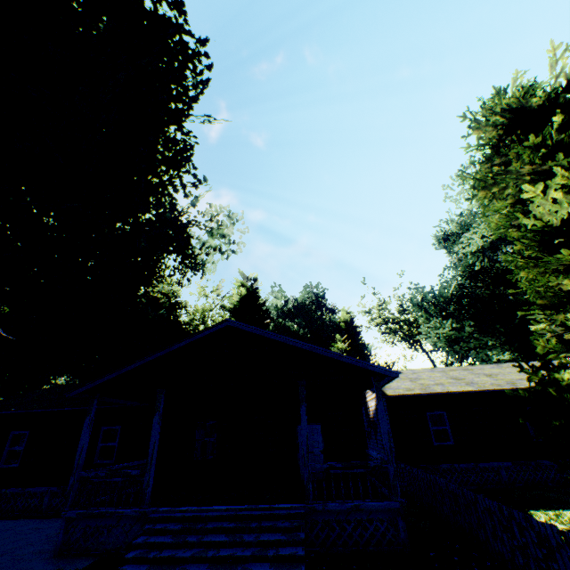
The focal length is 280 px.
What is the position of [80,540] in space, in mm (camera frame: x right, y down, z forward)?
(-6068, 7575, 8461)

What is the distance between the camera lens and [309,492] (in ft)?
27.3

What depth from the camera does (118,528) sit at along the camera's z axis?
10648mm

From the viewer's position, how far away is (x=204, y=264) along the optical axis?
28.1m

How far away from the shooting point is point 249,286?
43.3 metres

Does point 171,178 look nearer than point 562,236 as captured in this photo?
No

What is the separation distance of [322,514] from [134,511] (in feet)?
18.2

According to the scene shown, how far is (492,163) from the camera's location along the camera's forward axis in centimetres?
947

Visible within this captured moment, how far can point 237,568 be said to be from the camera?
6668 mm

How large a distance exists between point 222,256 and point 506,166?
82.9 feet

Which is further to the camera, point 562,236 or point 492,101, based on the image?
point 492,101

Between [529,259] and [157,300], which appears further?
[157,300]

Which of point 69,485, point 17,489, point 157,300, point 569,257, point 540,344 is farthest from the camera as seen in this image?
point 157,300

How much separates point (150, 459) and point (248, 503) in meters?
3.43

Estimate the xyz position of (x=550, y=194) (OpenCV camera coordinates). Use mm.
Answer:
(6683, -2272, 7164)

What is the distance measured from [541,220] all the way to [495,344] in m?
30.3

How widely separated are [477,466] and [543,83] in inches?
667

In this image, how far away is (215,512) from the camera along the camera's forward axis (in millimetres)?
8234

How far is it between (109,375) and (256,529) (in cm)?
676

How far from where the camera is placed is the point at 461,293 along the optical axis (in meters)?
29.5

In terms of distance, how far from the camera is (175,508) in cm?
855

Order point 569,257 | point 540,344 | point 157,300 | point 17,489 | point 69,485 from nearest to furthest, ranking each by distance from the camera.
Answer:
point 569,257 < point 540,344 < point 69,485 < point 17,489 < point 157,300

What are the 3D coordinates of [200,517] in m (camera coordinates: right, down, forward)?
(-2.48, 6.86, 8.40)
